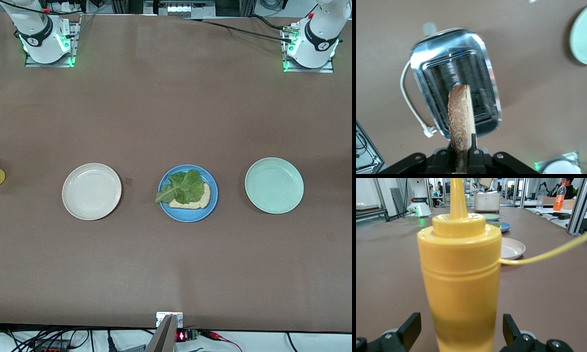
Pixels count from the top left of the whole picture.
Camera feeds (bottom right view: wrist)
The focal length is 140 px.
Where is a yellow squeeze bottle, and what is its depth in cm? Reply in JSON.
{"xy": [460, 268], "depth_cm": 9.6}
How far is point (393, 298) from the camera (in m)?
0.28
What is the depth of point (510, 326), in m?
0.12
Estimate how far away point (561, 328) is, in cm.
21.1
